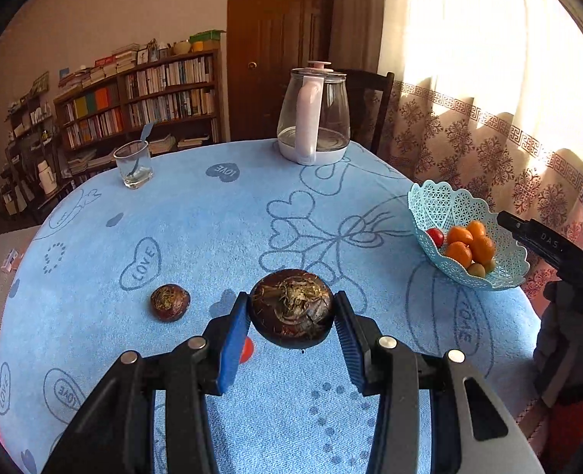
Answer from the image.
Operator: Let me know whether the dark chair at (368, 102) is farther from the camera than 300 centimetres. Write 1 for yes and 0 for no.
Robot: 0
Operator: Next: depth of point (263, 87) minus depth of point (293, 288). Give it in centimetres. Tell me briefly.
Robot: Approximately 156.0 centimetres.
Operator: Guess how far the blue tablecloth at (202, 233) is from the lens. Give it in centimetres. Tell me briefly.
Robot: 29.4 centimetres or so.
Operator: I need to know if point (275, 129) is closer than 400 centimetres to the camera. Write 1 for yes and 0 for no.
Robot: 1
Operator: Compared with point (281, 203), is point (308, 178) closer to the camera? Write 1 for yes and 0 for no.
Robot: 0
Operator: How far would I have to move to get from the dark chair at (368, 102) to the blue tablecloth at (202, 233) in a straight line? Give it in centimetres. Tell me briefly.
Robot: I'd say 125.3 centimetres.
